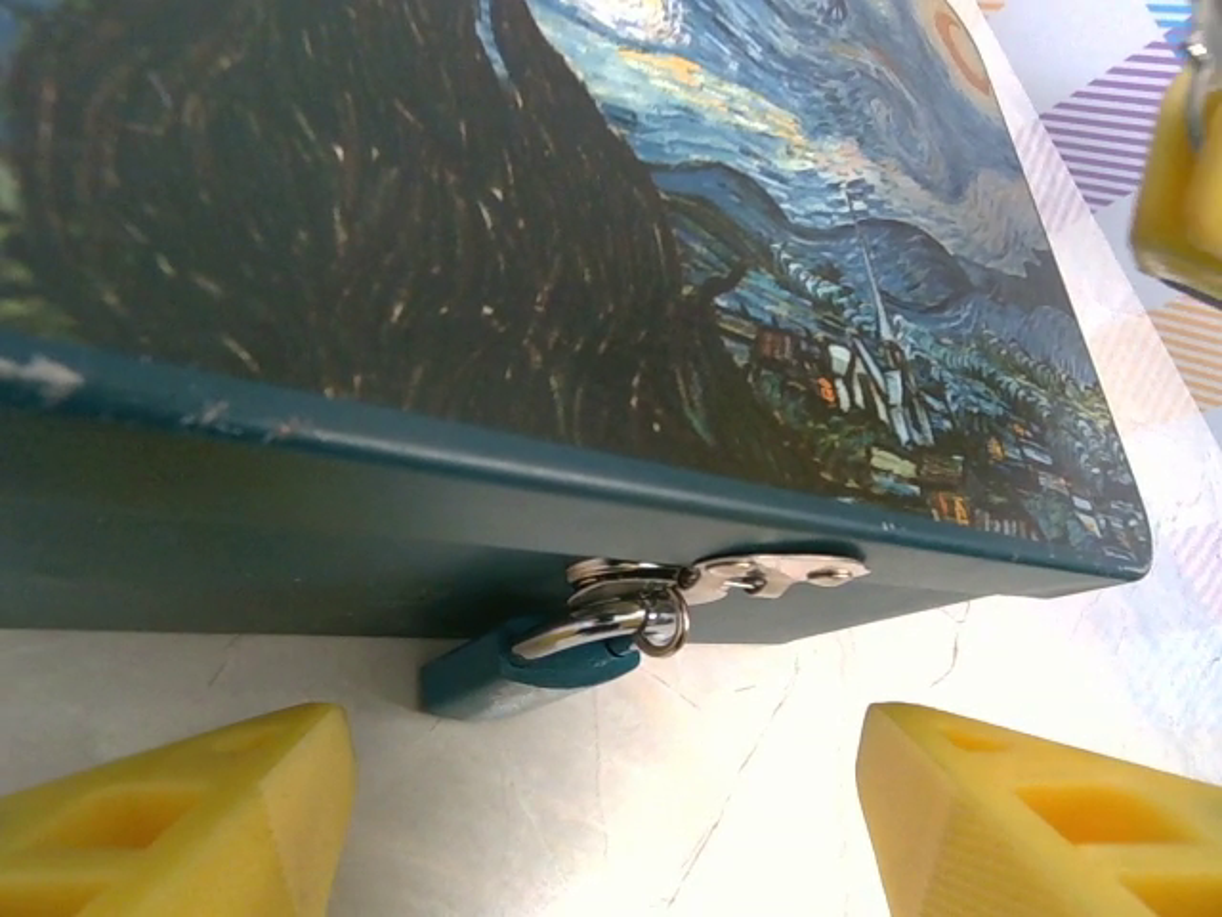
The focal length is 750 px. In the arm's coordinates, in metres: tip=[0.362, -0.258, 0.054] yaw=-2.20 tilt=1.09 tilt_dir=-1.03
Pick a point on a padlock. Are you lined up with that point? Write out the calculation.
Padlock: pixel (499, 673)
Where the gripper would land, going straight down: (474, 770)
Error right in the picture: about -0.011 m, after correcting for the viewing angle (in raw pixels, the point is right of the landing spot)
Error up in the picture: about 0.010 m
Picture right, in the arm's axes = (cos(yaw), sin(yaw)) = (cos(-2.20), sin(-2.20)) = (-0.589, -0.808)
Picture up, in the arm's axes = (-sin(yaw), cos(yaw)) = (0.808, -0.589)
Move = error right * picture right + error up * picture up = -0.011 * (-0.589, -0.808) + 0.010 * (0.808, -0.589) = (0.015, 0.003) m
Target = tip + move = (0.362, -0.258) + (0.015, 0.003) = (0.377, -0.255) m
Length of the move = sqrt(0.015^2 + 0.003^2) = 0.015 m
Lined up (within 0.02 m)? 0.015 < 0.02, so yes
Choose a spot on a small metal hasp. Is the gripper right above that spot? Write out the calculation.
Small metal hasp: pixel (772, 570)
Where the gripper would land, going straight down: (474, 770)
Error right in the picture: about -0.002 m
Error up in the picture: about 0.013 m
Picture right, in the arm's axes = (cos(yaw), sin(yaw)) = (cos(-2.20), sin(-2.20)) = (-0.589, -0.808)
Picture up, in the arm's axes = (-sin(yaw), cos(yaw)) = (0.808, -0.589)
Move = error right * picture right + error up * picture up = -0.002 * (-0.589, -0.808) + 0.013 * (0.808, -0.589) = (0.012, -0.006) m
Target = tip + move = (0.362, -0.258) + (0.012, -0.006) = (0.374, -0.264) m
Length of the move = sqrt(0.012^2 + (-0.006)^2) = 0.013 m
Lined up (within 0.02 m)? 0.013 < 0.02, so yes
